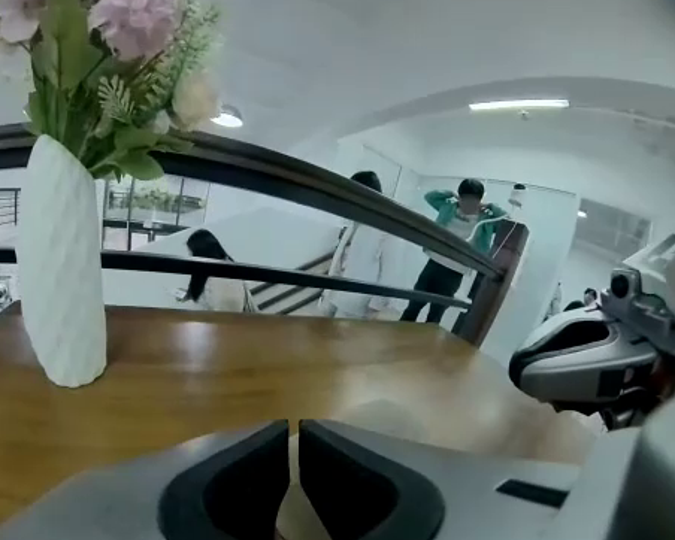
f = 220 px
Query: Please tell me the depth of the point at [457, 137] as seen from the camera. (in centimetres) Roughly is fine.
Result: ~315 centimetres
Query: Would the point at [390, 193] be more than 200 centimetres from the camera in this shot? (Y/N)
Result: Y
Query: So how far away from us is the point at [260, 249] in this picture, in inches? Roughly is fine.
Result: ~73 inches
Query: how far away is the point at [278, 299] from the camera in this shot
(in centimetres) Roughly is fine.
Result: ~202 centimetres
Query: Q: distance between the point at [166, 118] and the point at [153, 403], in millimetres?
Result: ~224 millimetres
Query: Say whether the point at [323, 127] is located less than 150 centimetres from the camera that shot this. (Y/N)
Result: N
